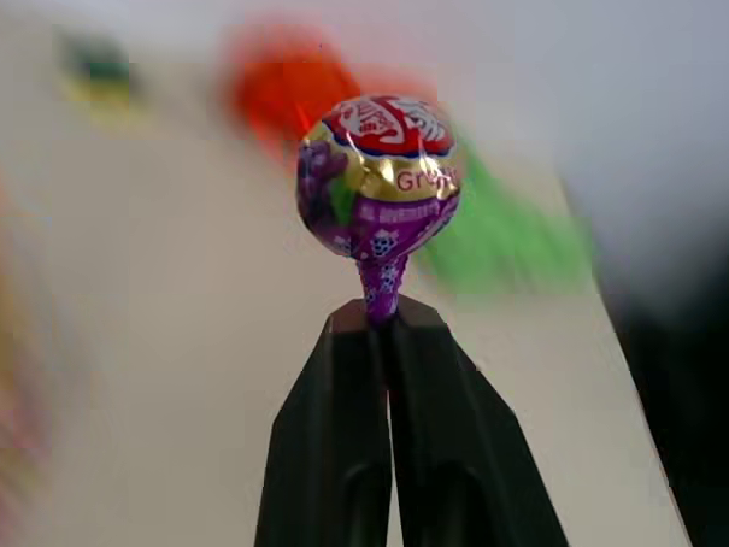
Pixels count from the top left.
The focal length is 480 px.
How far away does the purple grape lollipop at (377,177) sit from the point where this was shot? No need to be exact.
Around 3 inches
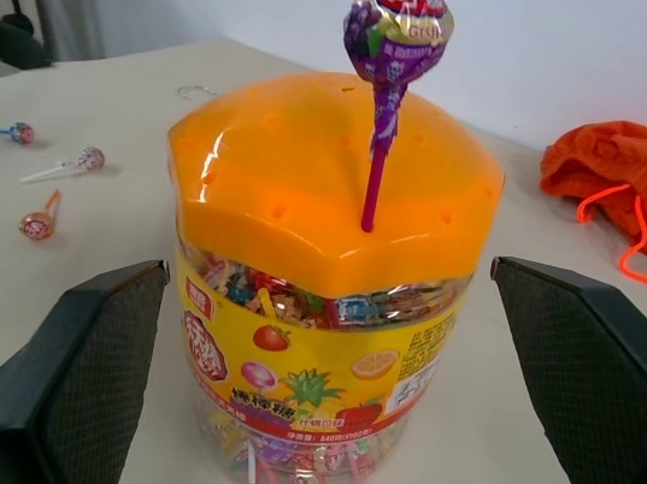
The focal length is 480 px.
How far away does the spot at pixel (605,450) sit from the point where this was shot? No need to be exact.
Around 3 inches
